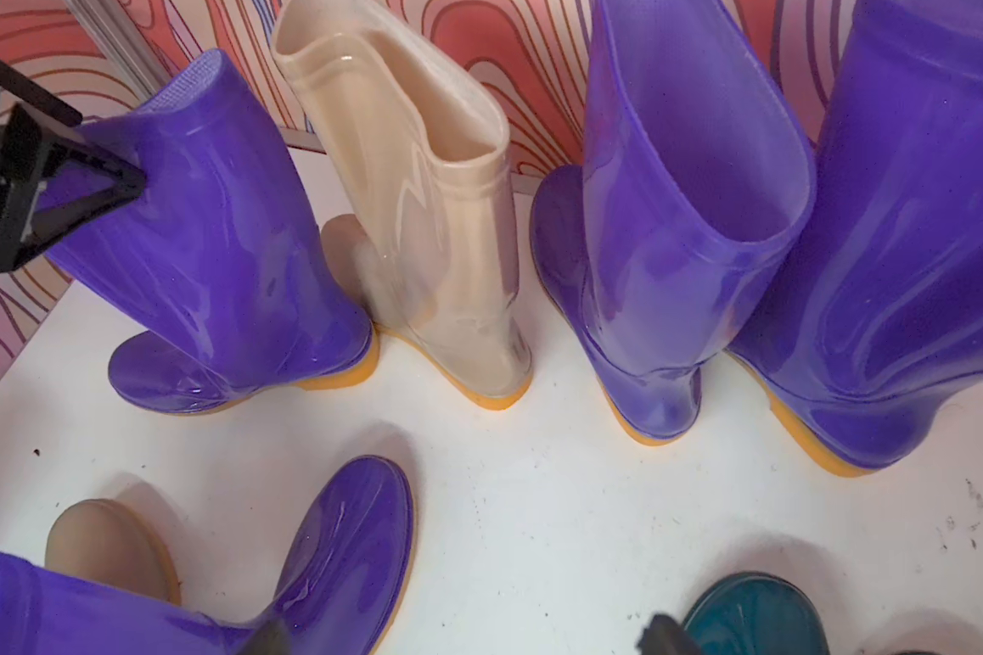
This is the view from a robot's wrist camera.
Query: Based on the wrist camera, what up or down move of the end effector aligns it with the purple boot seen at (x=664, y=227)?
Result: 2.6 cm up relative to the gripper axis.
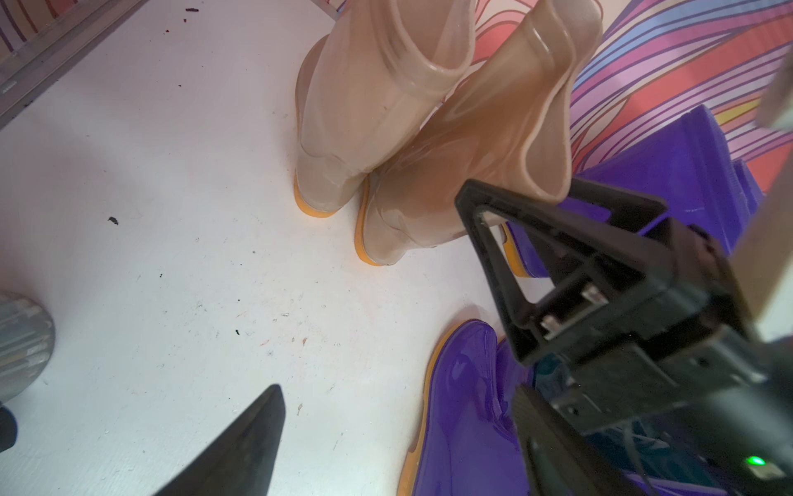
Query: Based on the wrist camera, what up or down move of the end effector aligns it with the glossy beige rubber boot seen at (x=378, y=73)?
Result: 9.7 cm up relative to the gripper axis.
